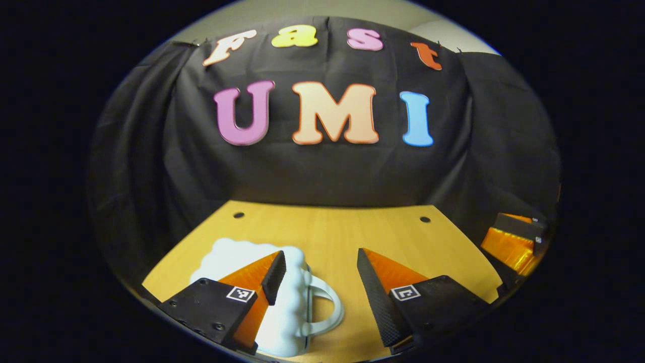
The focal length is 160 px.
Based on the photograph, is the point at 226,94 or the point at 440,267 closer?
the point at 440,267

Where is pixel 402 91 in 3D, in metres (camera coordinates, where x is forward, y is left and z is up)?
(0.557, -0.370, 0.485)

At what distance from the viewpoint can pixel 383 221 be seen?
60.9cm

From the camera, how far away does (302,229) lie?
57.1 cm

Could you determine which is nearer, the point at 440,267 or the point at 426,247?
the point at 440,267

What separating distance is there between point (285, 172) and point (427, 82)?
89.8 centimetres

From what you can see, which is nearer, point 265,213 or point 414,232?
point 414,232

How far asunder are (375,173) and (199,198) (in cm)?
96.2

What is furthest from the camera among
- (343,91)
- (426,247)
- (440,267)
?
(343,91)

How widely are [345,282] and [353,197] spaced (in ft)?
1.452

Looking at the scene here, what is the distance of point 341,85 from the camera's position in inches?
21.95

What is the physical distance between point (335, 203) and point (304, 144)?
0.328 meters

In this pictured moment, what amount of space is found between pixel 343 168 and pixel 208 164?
0.668 metres

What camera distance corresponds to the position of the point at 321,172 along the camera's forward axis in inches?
26.93

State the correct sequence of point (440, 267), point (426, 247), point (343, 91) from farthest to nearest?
point (343, 91) > point (426, 247) > point (440, 267)

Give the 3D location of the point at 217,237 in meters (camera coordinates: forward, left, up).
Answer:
(0.472, 0.384, -0.224)

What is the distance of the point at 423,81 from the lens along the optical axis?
52.9 centimetres

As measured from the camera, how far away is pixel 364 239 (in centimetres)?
51.2

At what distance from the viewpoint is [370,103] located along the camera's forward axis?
58.2 cm

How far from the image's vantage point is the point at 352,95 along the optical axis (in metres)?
0.566

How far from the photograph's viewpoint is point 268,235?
0.522 metres

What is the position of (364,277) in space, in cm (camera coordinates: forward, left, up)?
(11.0, -3.5, -8.7)

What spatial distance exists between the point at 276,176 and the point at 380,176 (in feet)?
1.525
